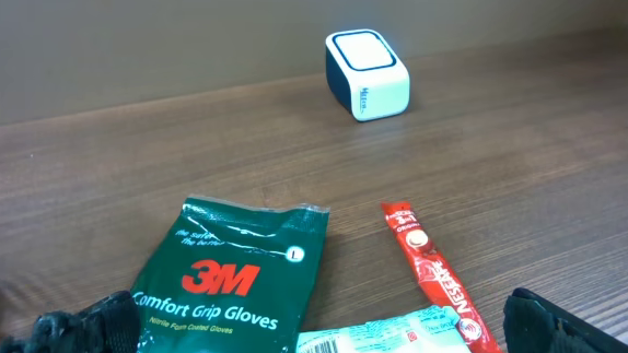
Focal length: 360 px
**If I'm looking through this camera, how far away is point (201, 303)?
[1] 36.3 cm
[2] 53.4 cm
[3] 16.8 cm
[4] 24.7 cm**
[4] 24.7 cm

**Is point (178, 157) located more distant from the camera compared to point (149, 291)?
[1] Yes
[2] No**
[1] Yes

**please estimate depth for point (495, 303)
[1] 25.9 cm
[2] 40.1 cm**
[1] 25.9 cm

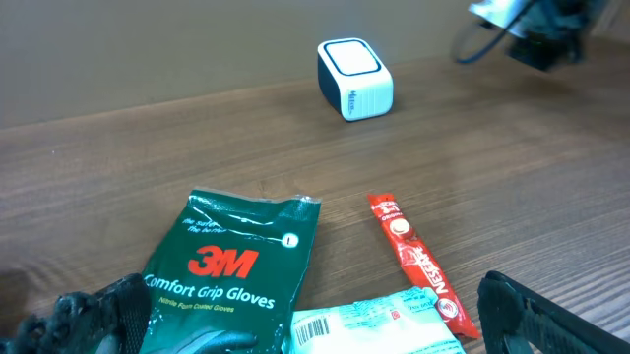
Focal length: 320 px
**If I'm looking through this camera, how far away is point (592, 209)?
[1] 8.9 cm
[2] 17.2 cm
[3] 33.1 cm**
[3] 33.1 cm

**Is point (449, 277) located more distant from the camera compared to point (389, 101)?
[1] No
[2] Yes**
[1] No

**please estimate depth for point (109, 147)
[1] 63.0 cm
[2] 44.2 cm**
[2] 44.2 cm

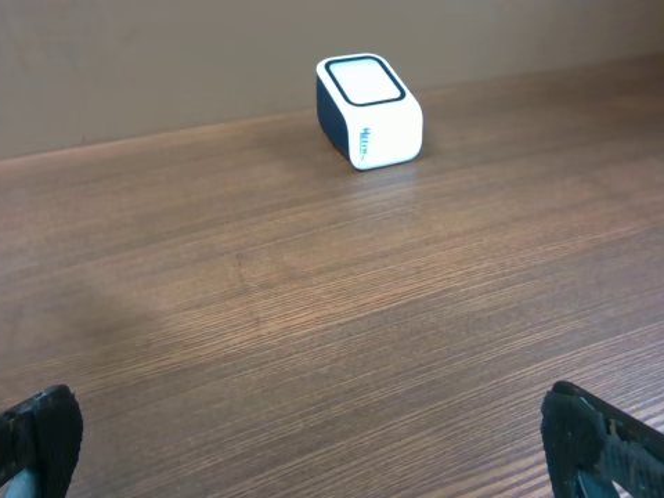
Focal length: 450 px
**If I'm looking through this camera, how far away is point (631, 87)?
[1] 42.9 cm
[2] 69.5 cm**
[2] 69.5 cm

**Is point (144, 357) located more distant from the camera compared to point (578, 82)?
[1] Yes
[2] No**
[2] No

**please estimate depth for point (549, 39)
[1] 288.6 cm
[2] 72.8 cm
[3] 36.5 cm
[4] 144.9 cm**
[2] 72.8 cm

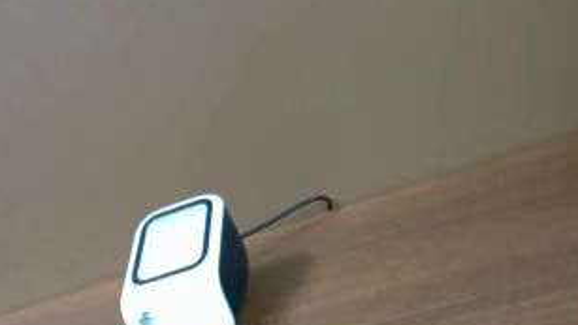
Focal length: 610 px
**If I'm looking through this camera, how far away is point (415, 61)?
[1] 57.9 cm
[2] 34.7 cm**
[1] 57.9 cm

**Is point (437, 44) located more distant from the camera compared to point (221, 294)?
[1] Yes
[2] No**
[1] Yes

**please estimate depth for point (460, 284)
[1] 20.2 cm
[2] 43.4 cm
[3] 4.4 cm
[4] 9.4 cm**
[2] 43.4 cm

